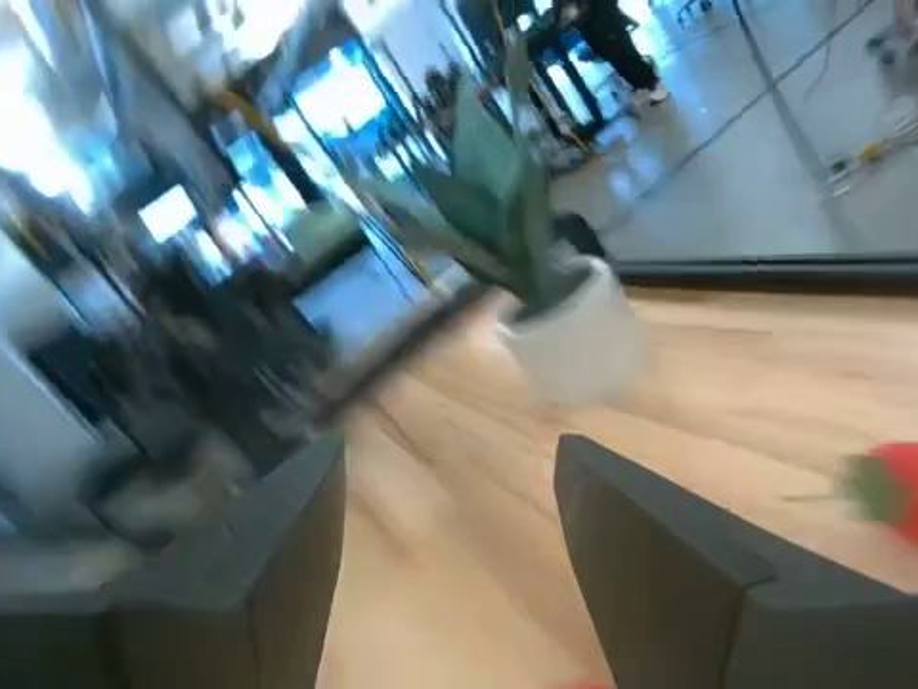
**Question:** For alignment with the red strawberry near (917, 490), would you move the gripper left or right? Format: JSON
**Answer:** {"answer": "right"}

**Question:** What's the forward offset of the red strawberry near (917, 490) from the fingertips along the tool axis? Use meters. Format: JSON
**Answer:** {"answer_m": 0.104}

